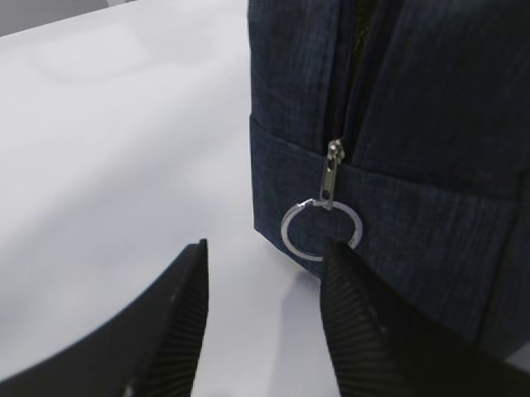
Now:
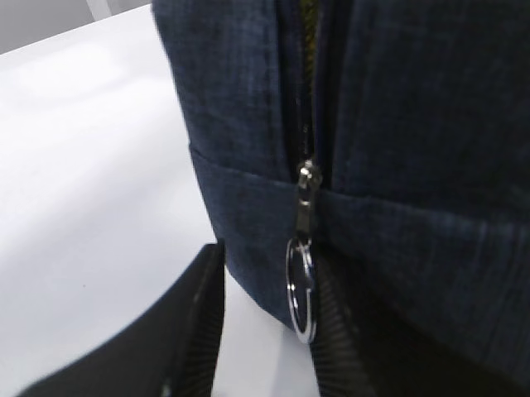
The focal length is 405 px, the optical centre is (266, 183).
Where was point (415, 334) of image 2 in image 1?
on the gripper
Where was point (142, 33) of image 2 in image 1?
[163, 19]
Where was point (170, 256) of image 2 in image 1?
[200, 217]
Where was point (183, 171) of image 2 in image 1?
[209, 148]
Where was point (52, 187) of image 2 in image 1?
[91, 154]
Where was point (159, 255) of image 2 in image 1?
[191, 216]
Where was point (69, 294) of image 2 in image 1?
[115, 242]
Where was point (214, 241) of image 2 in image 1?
[239, 207]
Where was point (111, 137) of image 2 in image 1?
[141, 114]
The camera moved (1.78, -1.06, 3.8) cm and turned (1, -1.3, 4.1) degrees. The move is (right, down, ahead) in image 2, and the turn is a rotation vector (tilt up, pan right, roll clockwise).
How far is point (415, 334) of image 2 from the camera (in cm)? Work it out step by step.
Same point in image 1: it moves with the camera, so can't triangulate
Depth by eye: about 7.3 cm
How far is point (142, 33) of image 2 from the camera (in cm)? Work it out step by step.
Same point in image 1: (163, 19)
Lens distortion: small
Corrected for the turn = (163, 19) rotated by (-1, 1.3, -4.1) degrees = (162, 35)
Disparity in x = 162 - 142 = 20 px
Pixels from centre = 162 - 266 = -104 px
Depth = (focal length * move right - pixels from centre * move ahead) / disparity = (405 * 1.78 - (-104) * 3.8) / 20 = (720.9 - (-395.2)) / 20 = 1116.1 / 20 = 55.8 cm
